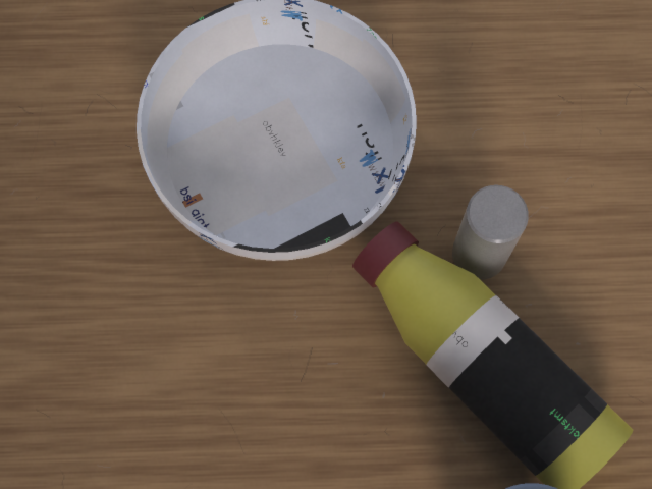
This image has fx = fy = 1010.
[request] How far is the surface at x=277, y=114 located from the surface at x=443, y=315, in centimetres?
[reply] about 13.8 cm
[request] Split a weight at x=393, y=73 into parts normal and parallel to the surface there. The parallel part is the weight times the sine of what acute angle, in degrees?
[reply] about 85°
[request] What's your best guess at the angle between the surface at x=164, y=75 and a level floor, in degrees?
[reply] about 83°
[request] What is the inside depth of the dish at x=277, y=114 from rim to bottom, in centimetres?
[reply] about 3.1 cm
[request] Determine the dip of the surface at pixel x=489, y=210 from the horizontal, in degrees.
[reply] about 0°
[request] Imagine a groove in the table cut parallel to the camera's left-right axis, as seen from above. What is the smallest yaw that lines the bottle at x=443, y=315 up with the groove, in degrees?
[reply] about 47°
